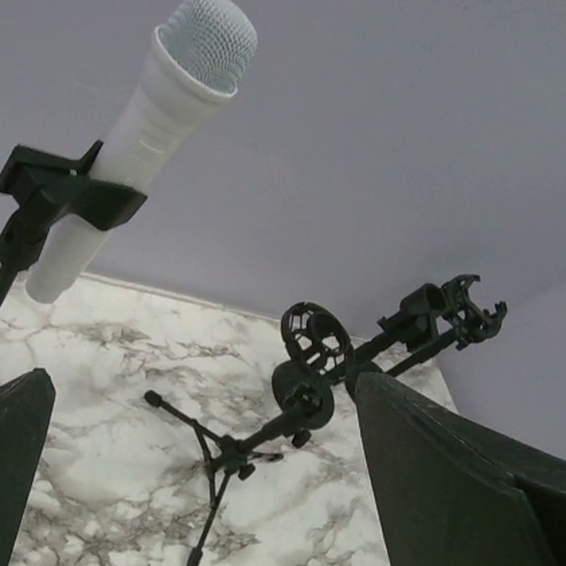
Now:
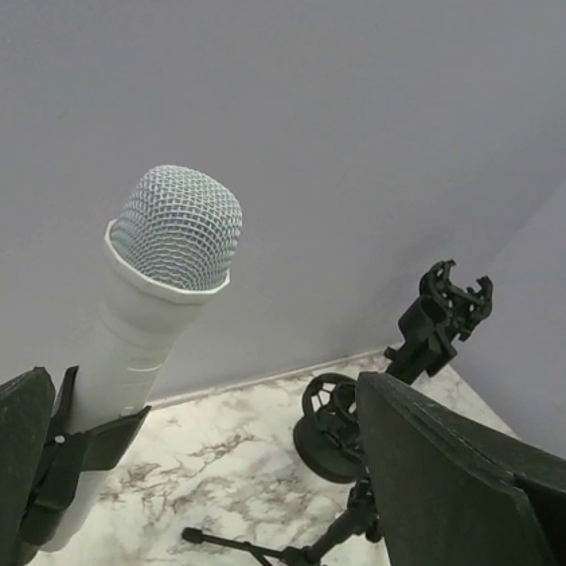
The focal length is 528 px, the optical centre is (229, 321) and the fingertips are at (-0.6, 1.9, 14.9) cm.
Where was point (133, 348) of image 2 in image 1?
[147, 123]
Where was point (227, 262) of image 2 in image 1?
[235, 76]
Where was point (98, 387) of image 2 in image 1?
[113, 153]
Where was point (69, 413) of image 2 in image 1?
[86, 168]
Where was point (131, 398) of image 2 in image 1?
[134, 171]
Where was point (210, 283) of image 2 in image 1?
[217, 84]
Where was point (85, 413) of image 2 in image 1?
[99, 171]
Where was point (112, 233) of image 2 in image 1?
[161, 26]
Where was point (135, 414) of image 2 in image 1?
[133, 188]
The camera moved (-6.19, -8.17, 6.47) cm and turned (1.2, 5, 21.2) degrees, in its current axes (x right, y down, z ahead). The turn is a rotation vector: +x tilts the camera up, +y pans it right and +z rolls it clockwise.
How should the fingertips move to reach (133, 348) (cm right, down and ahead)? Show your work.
Match in image 1: (147, 123)
Lens distortion: small
Without the rotation = (147, 123) rotated by (-1.2, -5, -21.2) degrees = (35, 183)
Parallax in y = 183 - 348 = -165 px
Pixels from centre = 183 - 321 = -138 px
Depth = (focal length × move down - pixels from centre × move ahead) / parallax = (528 × (-8.17) - (-138) × 6.47) / (-165) = (-4313.76 - (-892.86)) / (-165) = -3420.9 / (-165) = 20.7 cm
Right of the camera = (x - centre x) × depth / focal length = (133 - 229) × 20.7 / 528 = -3.8 cm
Down from the camera = (y - centre y) × depth / focal length = (348 - 321) × 20.7 / 528 = 1.1 cm
From the fingertips = (right, down, depth) - fingertips = (-3.8, 1.1, 20.7) - (-0.6, 1.9, 14.9) = (-3.2, -0.8, 5.8) cm
Would closing now pinch that exact spot? no
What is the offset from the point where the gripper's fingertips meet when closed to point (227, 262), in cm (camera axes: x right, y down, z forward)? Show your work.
Match in image 1: (235, 76)
Lens distortion: small
Without the rotation = (235, 76) rotated by (-1.2, -5, -21.2) degrees = (103, 109)
Parallax in y = 109 - 262 = -153 px
Pixels from centre = 109 - 321 = -212 px
Depth = (focal length × move down - pixels from centre × move ahead) / parallax = (528 × (-8.17) - (-212) × 6.47) / (-153) = (-4313.76 - (-1371.64)) / (-153) = -2942.12 / (-153) = 19.2 cm
Right of the camera = (x - centre x) × depth / focal length = (227 - 229) × 19.2 / 528 = -0.1 cm
Down from the camera = (y - centre y) × depth / focal length = (262 - 321) × 19.2 / 528 = -2.1 cm
From the fingertips = (right, down, depth) - fingertips = (-0.1, -2.1, 19.2) - (-0.6, 1.9, 14.9) = (0.5, -4.0, 4.3) cm
Would closing now pinch that exact spot? no
